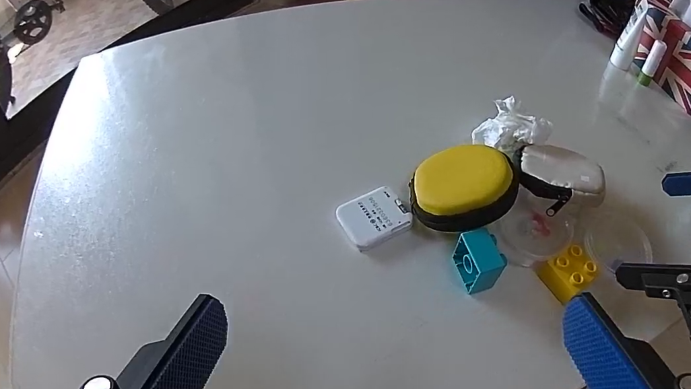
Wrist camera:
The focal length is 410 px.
Question: How wide does the yellow pouch measure (inches)? A rough figure will do. Return JSON.
Answer: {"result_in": 3}

Question: Between the yellow toy brick located at (x=569, y=272) and the white tissue located at (x=510, y=129), what's closest to the camera? Return JSON.
Answer: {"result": "yellow toy brick"}

